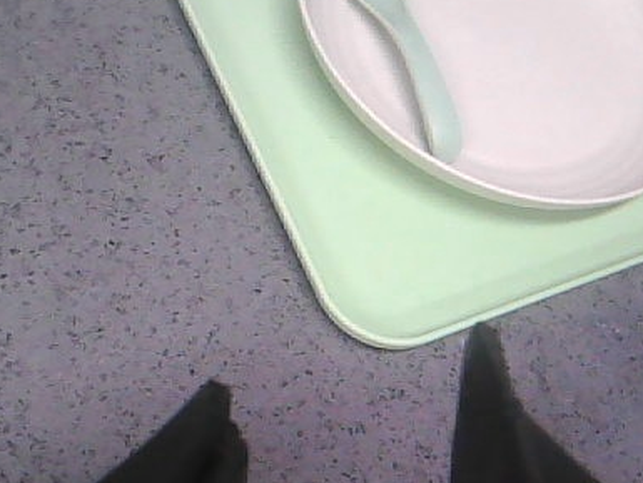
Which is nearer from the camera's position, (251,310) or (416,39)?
(251,310)

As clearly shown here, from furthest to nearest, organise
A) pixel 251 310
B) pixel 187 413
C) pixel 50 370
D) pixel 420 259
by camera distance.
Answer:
pixel 420 259
pixel 251 310
pixel 50 370
pixel 187 413

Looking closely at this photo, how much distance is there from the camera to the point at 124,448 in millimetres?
295

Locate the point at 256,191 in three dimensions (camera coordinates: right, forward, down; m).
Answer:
(-0.028, 0.361, -0.022)

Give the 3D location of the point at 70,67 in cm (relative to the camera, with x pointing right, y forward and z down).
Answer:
(-11.0, 37.1, -7.6)

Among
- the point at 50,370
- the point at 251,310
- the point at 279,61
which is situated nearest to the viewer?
the point at 50,370

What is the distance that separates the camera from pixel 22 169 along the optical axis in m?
0.340

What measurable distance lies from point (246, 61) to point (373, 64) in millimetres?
64

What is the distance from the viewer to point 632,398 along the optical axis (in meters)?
0.354

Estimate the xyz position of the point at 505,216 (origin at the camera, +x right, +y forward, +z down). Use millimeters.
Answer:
(87, 384, -12)

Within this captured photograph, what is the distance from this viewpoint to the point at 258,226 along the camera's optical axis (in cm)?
35.3

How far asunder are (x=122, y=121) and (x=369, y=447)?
17.5cm

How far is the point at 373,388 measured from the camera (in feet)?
1.076

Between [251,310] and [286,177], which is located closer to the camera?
[251,310]

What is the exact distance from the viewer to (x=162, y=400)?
12.07 inches

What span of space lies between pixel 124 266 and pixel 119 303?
0.63 inches

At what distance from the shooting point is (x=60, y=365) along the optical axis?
1.000ft

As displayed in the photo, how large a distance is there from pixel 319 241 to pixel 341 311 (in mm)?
38

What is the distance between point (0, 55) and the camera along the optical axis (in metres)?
0.365

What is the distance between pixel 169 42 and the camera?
0.391 metres

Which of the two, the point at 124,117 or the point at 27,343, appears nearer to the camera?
the point at 27,343

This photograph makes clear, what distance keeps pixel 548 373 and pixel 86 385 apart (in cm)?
19.0

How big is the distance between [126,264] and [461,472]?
9.10 inches
